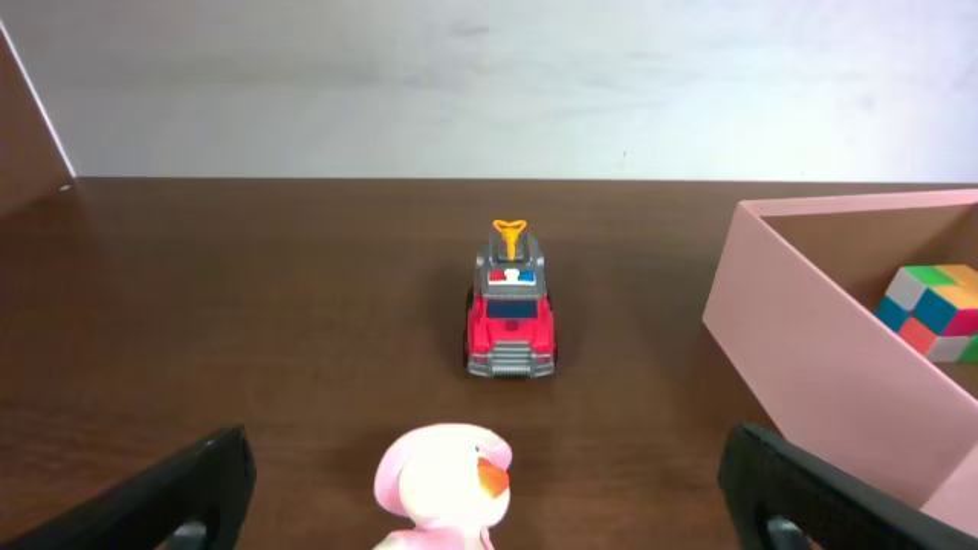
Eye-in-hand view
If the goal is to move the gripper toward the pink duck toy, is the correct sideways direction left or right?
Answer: Left
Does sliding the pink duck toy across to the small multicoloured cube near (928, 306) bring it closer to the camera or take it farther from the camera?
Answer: Farther
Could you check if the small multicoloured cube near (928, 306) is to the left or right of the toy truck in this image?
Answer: Right
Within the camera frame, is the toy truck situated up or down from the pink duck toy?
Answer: Up
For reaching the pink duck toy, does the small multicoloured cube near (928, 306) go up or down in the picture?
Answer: Down
